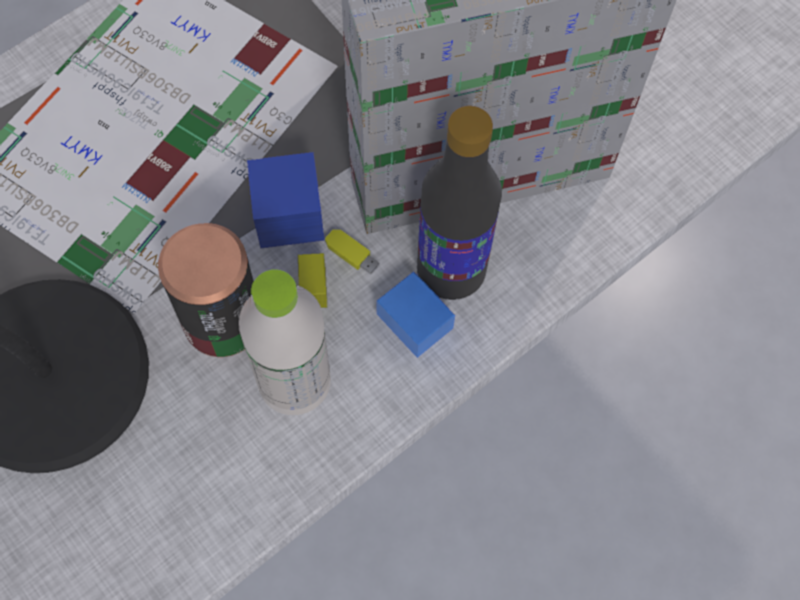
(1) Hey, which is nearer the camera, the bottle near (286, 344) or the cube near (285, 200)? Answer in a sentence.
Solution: Measured from the camera, the closer of the bottle near (286, 344) and the cube near (285, 200) is the bottle.
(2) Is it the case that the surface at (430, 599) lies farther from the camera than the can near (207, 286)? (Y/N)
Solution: Y
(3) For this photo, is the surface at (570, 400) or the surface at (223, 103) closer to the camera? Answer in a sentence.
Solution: Out of the surface at (570, 400) and the surface at (223, 103), closest to the camera is the surface at (223, 103).
